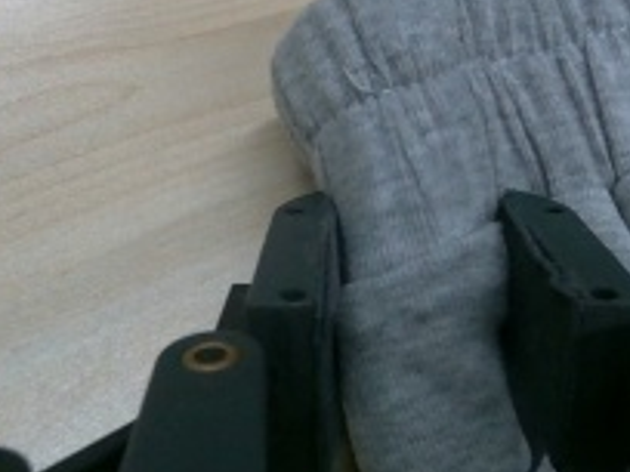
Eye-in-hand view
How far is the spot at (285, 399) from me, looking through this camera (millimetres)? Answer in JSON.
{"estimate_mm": 73}
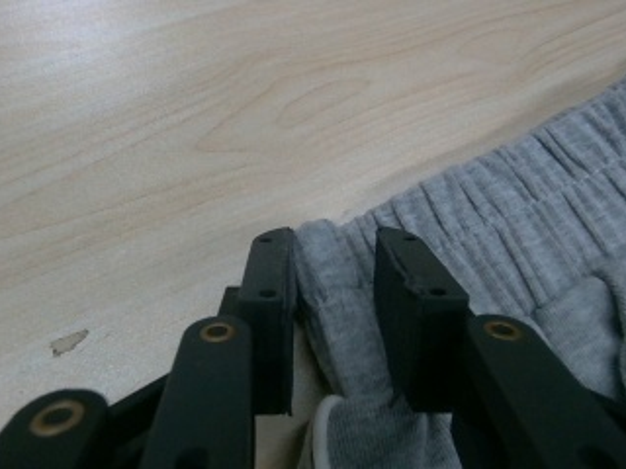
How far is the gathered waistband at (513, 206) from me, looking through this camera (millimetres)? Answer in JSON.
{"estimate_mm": 122}
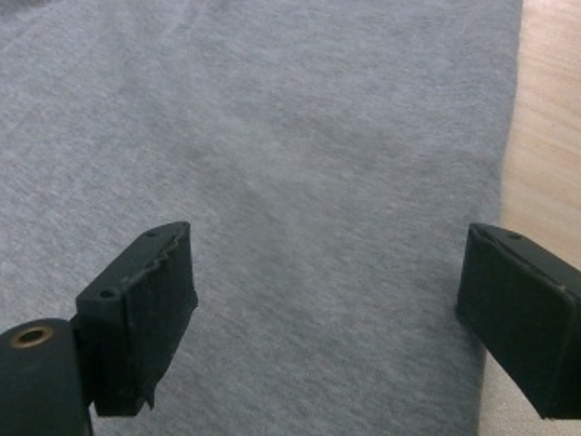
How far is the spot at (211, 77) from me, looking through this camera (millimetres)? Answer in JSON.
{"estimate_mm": 157}
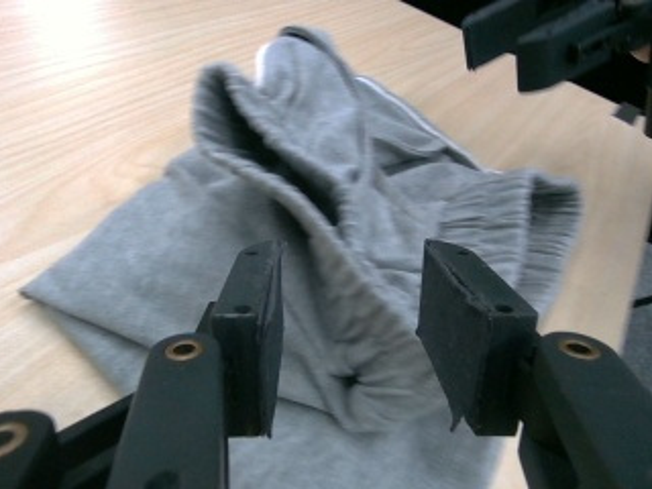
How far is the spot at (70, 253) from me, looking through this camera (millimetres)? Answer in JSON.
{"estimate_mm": 181}
